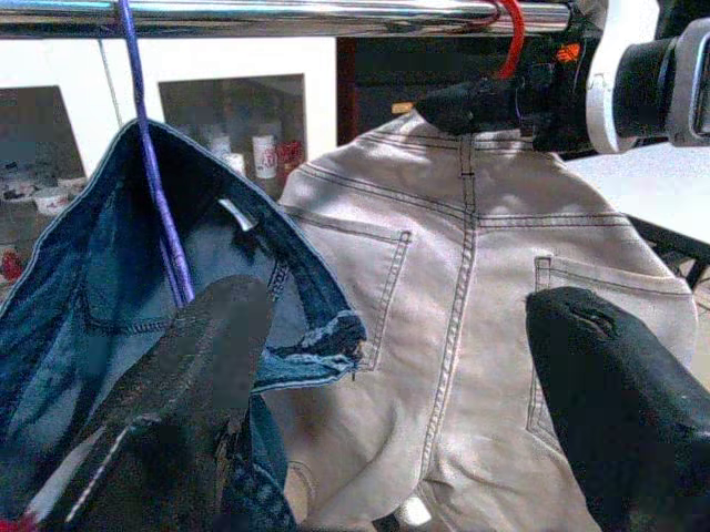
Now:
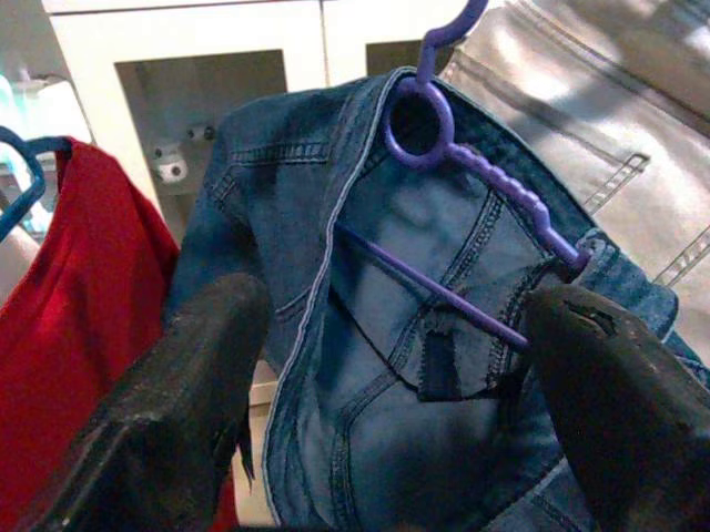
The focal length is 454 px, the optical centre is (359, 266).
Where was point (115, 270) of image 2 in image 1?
out of view
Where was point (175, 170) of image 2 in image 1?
out of view
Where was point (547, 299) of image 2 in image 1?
on the gripper
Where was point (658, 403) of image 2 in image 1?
on the gripper
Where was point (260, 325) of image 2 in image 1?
on the gripper
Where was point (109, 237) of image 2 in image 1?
out of view
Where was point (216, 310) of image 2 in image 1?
on the gripper
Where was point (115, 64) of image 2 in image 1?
out of view
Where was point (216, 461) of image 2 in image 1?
on the gripper
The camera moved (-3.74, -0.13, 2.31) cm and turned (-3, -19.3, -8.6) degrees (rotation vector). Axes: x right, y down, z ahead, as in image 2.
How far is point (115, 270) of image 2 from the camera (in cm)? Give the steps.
In image 1: out of view, so can't triangulate
Depth by eye ≈ 28.0 cm
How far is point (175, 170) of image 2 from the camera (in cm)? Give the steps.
In image 1: out of view, so can't triangulate
Depth by eye ≈ 80.2 cm
